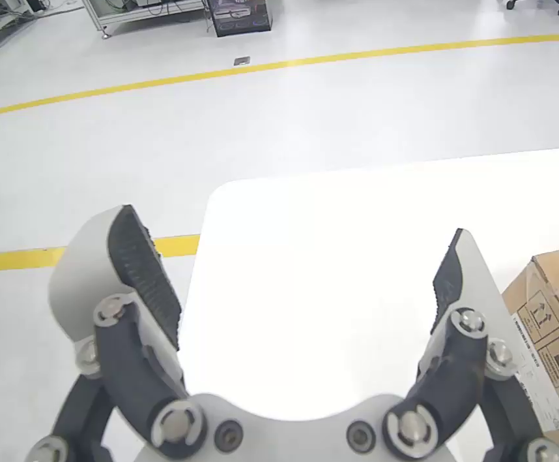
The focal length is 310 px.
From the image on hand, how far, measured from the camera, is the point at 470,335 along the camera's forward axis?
0.078m

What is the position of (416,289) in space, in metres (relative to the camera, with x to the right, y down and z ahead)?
(0.185, 0.079, 0.412)

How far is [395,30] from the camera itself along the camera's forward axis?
2.207 meters

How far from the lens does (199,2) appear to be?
264.8 centimetres

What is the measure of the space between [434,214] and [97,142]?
77.86 inches

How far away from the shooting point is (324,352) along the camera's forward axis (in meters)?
0.389

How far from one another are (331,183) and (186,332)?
33.9cm

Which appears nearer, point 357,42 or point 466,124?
point 466,124

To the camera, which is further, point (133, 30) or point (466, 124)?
point (133, 30)

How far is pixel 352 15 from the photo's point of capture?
8.076 feet

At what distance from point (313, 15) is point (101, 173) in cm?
218.4

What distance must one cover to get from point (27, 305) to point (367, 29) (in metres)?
2.704

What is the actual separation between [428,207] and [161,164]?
1.473 meters

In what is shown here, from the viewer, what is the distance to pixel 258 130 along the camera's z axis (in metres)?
1.692

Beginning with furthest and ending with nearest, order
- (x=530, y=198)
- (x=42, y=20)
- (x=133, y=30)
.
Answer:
(x=42, y=20)
(x=133, y=30)
(x=530, y=198)

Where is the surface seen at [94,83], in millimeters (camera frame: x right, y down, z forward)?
(-1408, -1116, 2342)

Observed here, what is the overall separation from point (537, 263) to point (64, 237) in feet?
5.603

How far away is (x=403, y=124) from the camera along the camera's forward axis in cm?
155.2

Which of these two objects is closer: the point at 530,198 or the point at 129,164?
the point at 530,198

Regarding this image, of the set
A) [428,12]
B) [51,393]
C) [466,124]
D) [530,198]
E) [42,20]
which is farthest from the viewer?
[42,20]

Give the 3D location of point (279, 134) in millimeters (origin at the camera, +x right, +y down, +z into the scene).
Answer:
(-1, -513, 1646)

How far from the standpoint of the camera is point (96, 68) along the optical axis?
8.213ft

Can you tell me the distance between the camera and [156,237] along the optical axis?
1.364 metres
